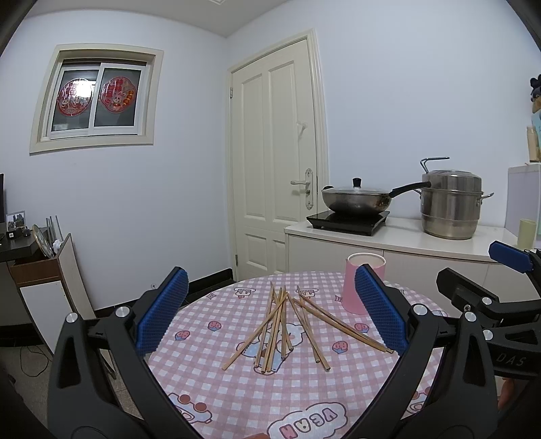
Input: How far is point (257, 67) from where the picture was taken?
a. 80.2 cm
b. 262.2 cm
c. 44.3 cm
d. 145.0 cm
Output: d.
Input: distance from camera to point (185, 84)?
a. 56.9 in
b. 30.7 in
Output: a.
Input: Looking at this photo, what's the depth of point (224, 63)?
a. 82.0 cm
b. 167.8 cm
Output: b.
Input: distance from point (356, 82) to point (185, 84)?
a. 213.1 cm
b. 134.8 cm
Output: b.
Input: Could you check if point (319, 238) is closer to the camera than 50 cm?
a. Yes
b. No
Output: b.
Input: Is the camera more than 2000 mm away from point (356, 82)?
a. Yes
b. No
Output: b.
